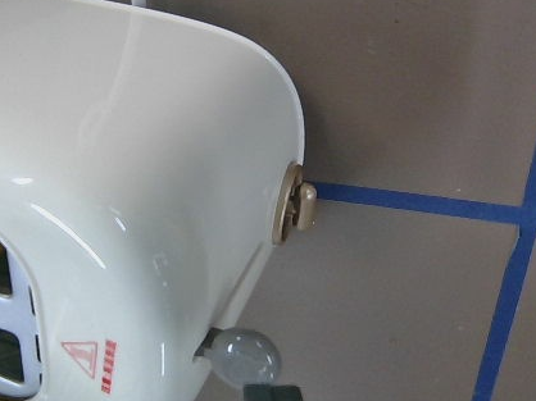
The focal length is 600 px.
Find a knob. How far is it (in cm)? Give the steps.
Location: (244, 354)
Edges: (203, 358), (280, 358)
Span in the image = 280 - 203 = 77 px
Physical span ≈ 2.6 cm
Depth = focal length · physical span / span in the image = 600 · 2.6 / 77 = 20.3 cm
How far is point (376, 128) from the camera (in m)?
0.295
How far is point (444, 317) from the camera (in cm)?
33.5
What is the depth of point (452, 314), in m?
0.332
